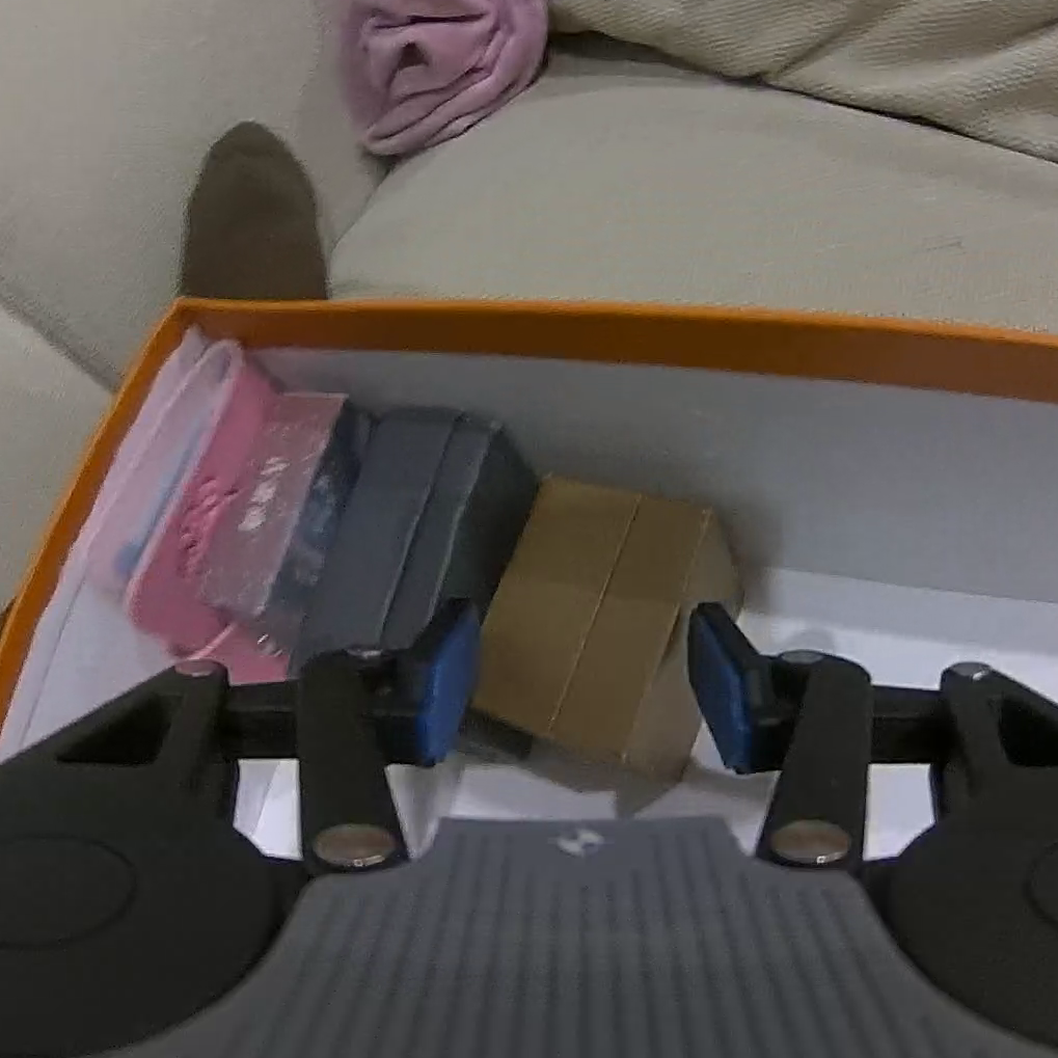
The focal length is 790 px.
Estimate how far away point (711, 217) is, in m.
0.27
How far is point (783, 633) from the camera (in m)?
0.19
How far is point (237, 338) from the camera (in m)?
0.18
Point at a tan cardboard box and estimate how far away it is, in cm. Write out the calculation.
Pixel: (584, 632)
Edge pixels: (568, 747), (651, 498)
Size in the image = √((651 - 568)² + (747 - 498)²) = 262 px
Real size ≈ 5.7 cm
Distance = focal length · real size / size in the image = 790 · 5.7 / 262 = 17.2 cm
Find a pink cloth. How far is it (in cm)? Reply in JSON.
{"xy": [444, 4], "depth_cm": 32.2}
